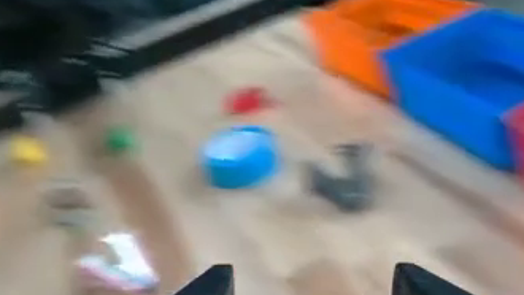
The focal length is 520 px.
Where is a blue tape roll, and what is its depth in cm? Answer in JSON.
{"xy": [238, 149], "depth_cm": 43.6}
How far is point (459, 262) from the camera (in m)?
0.314
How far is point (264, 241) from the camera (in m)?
0.376
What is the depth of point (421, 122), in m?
0.437
